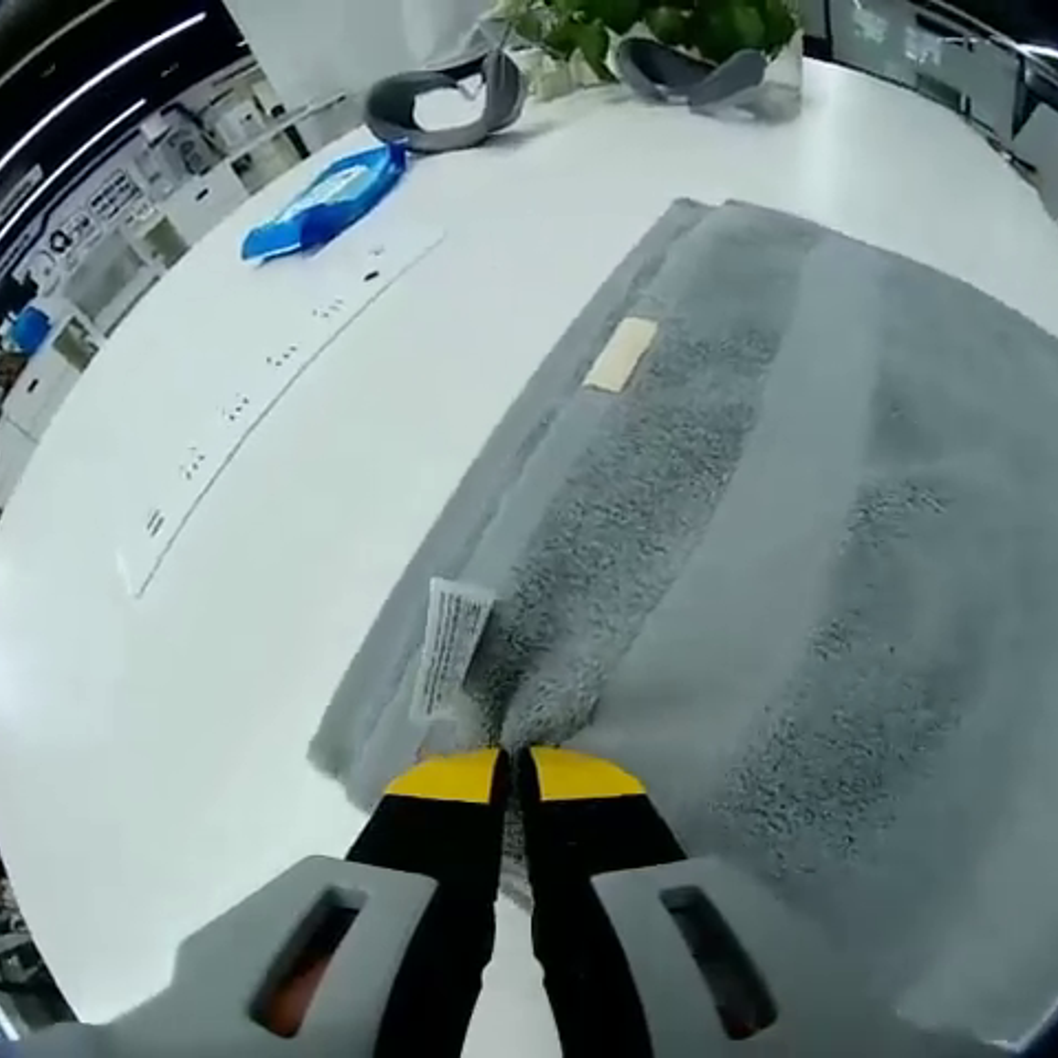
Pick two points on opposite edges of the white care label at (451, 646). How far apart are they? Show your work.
Real span ≈ 4.0 cm
Edge pixels: (437, 719), (464, 583)
Span in pixels = √((464 - 437)² + (719 - 583)²) = 139 px
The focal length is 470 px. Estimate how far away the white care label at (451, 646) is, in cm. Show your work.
Distance from the camera = focal length · real span / span in pixels = 470 · 4.0 / 139 = 13.5 cm
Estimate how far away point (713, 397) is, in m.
0.149
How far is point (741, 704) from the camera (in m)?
0.107
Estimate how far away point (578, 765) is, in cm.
9.2
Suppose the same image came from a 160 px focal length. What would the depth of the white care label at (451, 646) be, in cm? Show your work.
Distance from the camera = focal length · real span / span in pixels = 160 · 4.0 / 139 = 4.6 cm
